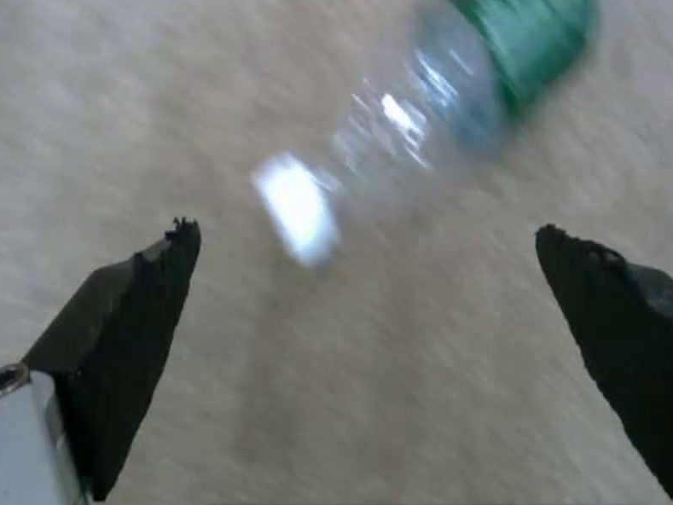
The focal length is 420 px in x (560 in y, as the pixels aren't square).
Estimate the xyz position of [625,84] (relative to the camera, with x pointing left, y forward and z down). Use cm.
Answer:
(-15.8, 22.2, -6.9)

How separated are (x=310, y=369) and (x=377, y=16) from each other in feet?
0.495

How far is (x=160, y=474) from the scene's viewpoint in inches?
7.06

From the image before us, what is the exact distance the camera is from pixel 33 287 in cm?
19.8

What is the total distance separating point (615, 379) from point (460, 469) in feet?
0.327

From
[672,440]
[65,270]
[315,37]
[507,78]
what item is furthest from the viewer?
[315,37]

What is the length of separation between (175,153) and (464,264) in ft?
0.496

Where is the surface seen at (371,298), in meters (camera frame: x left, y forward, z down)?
(-0.017, 0.196, 0.016)

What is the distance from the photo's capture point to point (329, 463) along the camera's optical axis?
180 mm

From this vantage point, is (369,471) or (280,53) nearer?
(369,471)

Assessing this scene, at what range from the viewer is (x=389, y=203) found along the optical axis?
207 mm

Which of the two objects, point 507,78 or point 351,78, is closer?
point 507,78

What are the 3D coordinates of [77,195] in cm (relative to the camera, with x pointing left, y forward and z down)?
(13.0, 20.8, -2.2)

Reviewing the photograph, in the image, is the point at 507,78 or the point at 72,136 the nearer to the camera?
the point at 507,78

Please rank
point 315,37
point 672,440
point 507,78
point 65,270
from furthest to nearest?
point 315,37, point 65,270, point 507,78, point 672,440

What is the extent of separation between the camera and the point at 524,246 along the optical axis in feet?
0.662

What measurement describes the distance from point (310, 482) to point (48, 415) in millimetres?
129

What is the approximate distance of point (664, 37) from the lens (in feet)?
0.751

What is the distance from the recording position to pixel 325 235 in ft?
0.563

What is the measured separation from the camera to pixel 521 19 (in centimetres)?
16.0

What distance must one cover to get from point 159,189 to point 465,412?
167mm

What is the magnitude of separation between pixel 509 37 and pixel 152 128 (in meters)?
0.174

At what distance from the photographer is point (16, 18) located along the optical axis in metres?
0.232
